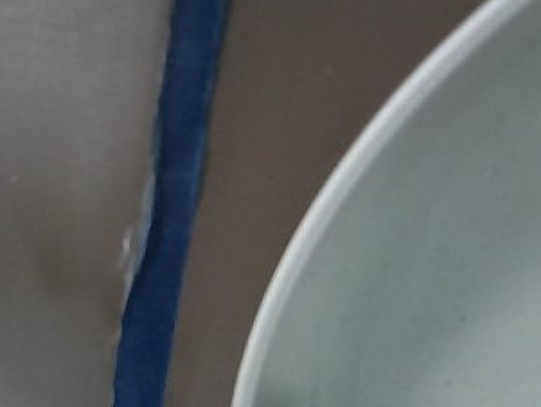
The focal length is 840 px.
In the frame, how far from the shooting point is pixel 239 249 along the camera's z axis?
15.2 centimetres

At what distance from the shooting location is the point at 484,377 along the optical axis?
15.8cm

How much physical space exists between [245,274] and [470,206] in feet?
0.13

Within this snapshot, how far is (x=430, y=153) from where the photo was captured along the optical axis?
141 millimetres

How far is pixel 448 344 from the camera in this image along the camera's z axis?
15.5 cm

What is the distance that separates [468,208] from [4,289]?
0.270 ft

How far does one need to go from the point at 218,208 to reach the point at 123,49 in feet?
0.10

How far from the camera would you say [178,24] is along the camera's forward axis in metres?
0.14

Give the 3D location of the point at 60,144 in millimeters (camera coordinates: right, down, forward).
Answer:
(-35, -10, 140)

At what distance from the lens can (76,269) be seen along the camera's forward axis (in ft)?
0.49

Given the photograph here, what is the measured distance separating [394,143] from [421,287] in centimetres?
2.6

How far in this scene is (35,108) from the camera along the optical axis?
0.450 feet

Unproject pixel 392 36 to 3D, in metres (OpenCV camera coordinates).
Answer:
(0.019, -0.027, 0.141)

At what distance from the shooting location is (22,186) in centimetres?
14.2

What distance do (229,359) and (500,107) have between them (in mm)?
66

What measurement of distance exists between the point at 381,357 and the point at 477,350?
1.7cm

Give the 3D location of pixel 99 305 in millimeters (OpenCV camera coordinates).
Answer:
(-31, 19, 153)

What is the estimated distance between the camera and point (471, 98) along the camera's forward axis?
13.9 cm
